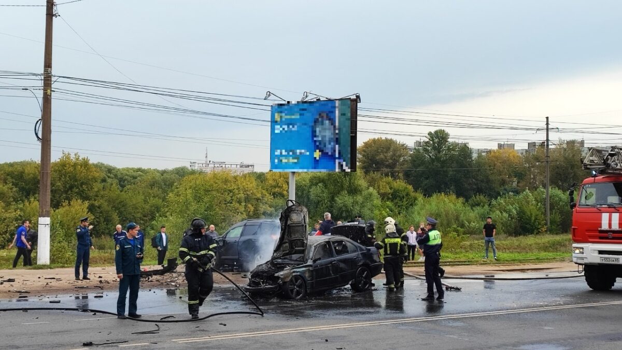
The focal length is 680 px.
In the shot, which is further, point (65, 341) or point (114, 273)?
point (114, 273)

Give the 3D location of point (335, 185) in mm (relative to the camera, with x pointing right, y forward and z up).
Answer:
(2338, 65500, -1006)

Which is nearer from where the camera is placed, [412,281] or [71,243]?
[412,281]

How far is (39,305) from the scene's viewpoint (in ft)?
45.7

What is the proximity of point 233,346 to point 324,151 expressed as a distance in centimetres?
1224

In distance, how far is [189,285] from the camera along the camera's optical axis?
11.9 metres

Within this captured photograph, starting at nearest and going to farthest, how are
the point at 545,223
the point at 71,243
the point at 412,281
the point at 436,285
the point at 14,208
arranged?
1. the point at 436,285
2. the point at 412,281
3. the point at 71,243
4. the point at 545,223
5. the point at 14,208

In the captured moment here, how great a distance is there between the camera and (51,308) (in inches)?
501

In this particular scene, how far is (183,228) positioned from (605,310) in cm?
3531

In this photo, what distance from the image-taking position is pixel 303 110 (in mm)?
21203

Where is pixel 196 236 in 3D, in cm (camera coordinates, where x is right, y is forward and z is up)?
(-205, 1209, -109)

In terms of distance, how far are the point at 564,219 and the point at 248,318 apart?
51291 millimetres

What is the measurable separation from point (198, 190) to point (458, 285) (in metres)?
44.0

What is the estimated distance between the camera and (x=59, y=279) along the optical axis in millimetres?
18750

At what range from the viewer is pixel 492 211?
57.8 meters

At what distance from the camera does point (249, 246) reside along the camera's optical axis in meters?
20.6

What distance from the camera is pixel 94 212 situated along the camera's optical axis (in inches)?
3113

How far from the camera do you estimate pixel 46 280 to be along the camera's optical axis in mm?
18484

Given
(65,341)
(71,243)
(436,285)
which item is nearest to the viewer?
(65,341)

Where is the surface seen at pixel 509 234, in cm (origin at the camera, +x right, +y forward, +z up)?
(1641, 5572, -492)

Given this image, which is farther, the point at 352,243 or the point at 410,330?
the point at 352,243

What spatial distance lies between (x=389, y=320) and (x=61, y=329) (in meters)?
5.48

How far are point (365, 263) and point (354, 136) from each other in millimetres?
5398
